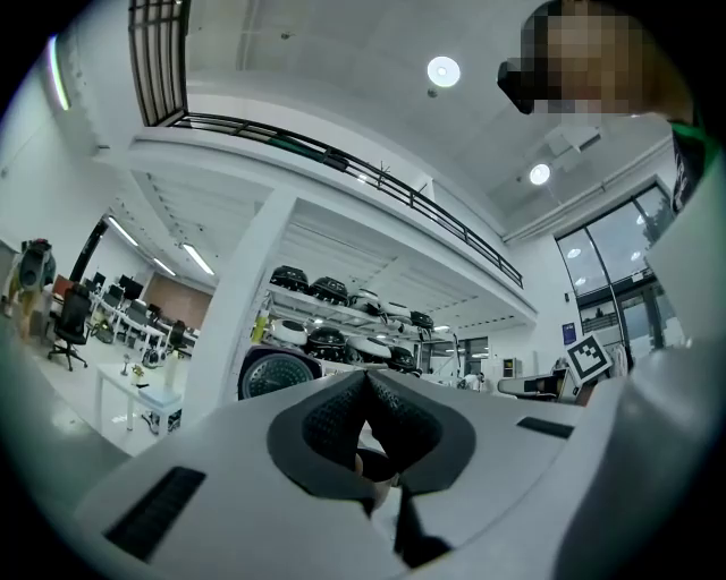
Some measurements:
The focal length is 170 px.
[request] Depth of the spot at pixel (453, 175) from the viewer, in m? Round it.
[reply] Approximately 3.35m
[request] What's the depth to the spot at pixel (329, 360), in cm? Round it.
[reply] Approximately 119cm
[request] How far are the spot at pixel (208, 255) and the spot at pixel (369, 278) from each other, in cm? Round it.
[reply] Approximately 378cm
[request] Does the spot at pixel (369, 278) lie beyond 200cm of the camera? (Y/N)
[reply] Y
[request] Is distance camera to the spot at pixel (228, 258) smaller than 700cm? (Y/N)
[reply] Y
